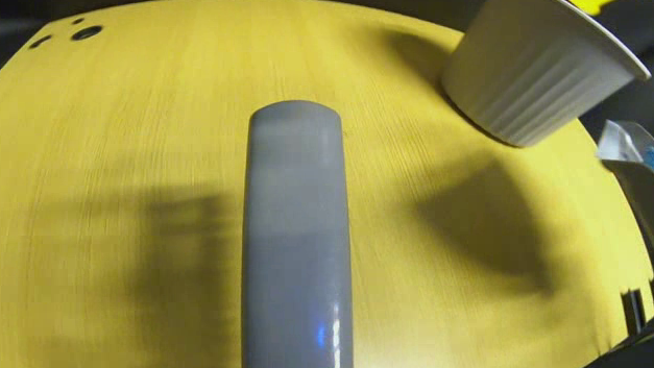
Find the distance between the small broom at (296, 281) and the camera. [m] 0.099 m.
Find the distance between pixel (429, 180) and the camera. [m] 0.317 m.
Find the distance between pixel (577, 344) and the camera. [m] 0.259 m.
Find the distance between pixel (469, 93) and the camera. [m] 0.385 m.
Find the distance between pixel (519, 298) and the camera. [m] 0.269 m.
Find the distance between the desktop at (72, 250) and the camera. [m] 0.196 m.
